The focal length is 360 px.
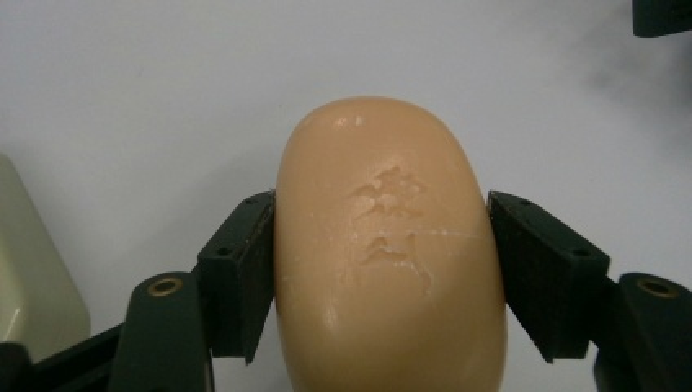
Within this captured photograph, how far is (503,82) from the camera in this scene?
0.216 metres

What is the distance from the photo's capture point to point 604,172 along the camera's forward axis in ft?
0.624

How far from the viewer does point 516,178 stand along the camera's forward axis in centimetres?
18.4

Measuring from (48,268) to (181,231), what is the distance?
0.047 meters

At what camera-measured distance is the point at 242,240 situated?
73 mm

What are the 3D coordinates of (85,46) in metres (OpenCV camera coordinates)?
(-0.149, -0.085, 0.200)

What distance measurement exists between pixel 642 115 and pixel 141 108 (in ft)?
0.944

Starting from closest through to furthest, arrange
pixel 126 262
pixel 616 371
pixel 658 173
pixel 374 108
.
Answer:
pixel 616 371, pixel 374 108, pixel 126 262, pixel 658 173

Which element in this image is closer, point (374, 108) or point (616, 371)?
point (616, 371)

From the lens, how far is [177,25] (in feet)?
0.703

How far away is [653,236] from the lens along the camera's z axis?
174 millimetres

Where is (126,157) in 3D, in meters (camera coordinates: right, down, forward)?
(-0.106, -0.019, 0.170)

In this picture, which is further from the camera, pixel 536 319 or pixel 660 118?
pixel 660 118

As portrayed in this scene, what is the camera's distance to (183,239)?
154mm

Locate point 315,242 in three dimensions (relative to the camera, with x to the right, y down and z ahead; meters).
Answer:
(-0.007, 0.010, 0.079)

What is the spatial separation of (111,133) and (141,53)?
0.057 m

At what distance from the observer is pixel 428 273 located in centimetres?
7.5

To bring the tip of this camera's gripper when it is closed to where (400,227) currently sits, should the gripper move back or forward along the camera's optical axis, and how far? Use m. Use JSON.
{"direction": "back", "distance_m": 0.035}

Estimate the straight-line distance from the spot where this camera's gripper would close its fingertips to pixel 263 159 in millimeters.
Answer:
84

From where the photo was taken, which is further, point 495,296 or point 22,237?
point 22,237

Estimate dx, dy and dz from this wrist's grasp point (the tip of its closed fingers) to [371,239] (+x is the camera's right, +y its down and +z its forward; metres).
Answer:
(-0.004, 0.002, -0.036)

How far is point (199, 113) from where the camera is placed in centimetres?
18.5

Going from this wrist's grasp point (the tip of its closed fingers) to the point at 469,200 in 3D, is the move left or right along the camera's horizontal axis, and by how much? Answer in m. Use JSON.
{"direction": "right", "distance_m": 0.021}

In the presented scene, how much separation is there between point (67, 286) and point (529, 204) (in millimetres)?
159

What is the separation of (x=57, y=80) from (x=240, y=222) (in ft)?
0.594

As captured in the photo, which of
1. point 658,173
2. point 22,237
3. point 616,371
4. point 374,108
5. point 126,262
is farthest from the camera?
point 658,173

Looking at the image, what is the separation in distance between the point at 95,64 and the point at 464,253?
0.220 metres
